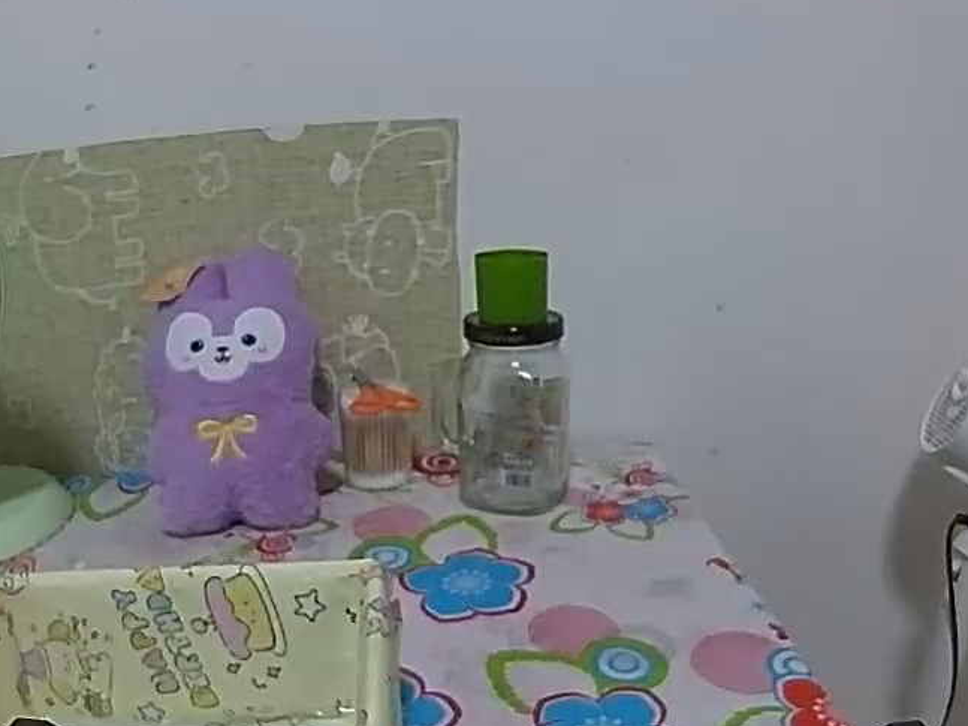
Input: Which of the purple plush toy or the green lid would a right-to-left scan of the image pass over first?
Options: the purple plush toy | the green lid
Output: the green lid
Input: When the green lid and the purple plush toy are slid together sideways, which edge of the purple plush toy makes contact, left or right?
Options: right | left
Output: right
